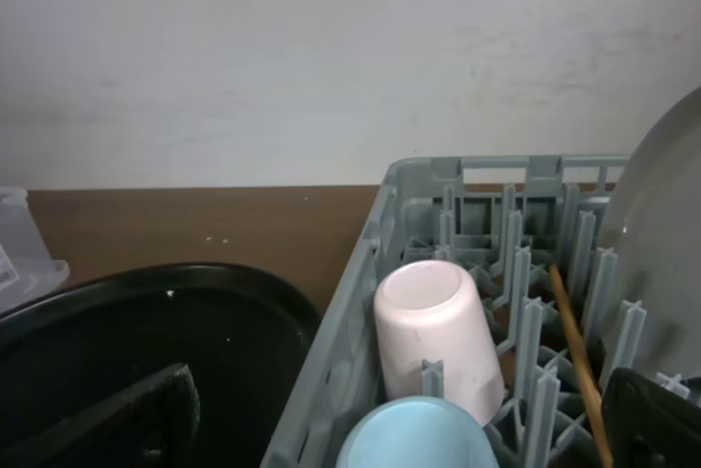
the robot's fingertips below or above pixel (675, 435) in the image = above
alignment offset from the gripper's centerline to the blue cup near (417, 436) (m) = 0.009 right, 0.061 down
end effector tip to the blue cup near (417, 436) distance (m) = 0.072
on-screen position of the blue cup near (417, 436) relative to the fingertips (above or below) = below
